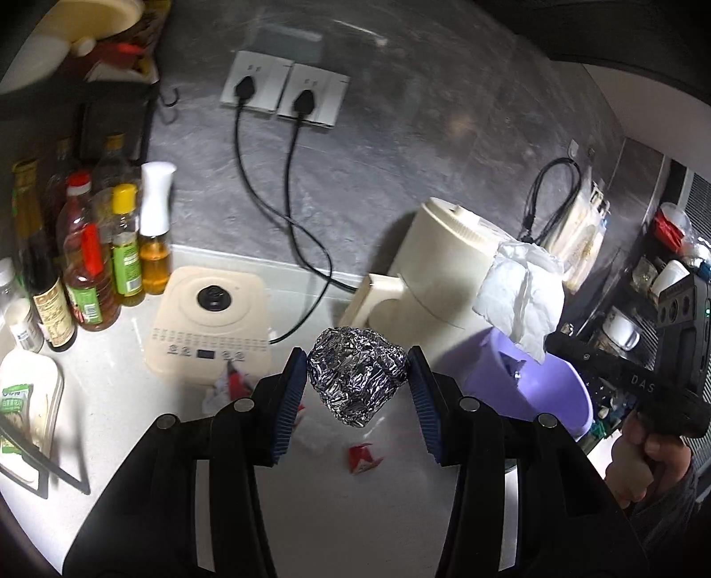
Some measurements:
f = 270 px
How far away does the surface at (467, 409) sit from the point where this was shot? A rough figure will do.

Roughly 0.07 m

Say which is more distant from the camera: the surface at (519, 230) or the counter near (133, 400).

The surface at (519, 230)

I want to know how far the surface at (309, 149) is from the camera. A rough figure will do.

Roughly 0.38 m

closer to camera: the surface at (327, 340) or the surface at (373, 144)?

The surface at (327, 340)

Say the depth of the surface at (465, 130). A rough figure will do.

Roughly 0.41 m

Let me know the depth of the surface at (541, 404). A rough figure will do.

Roughly 0.33 m

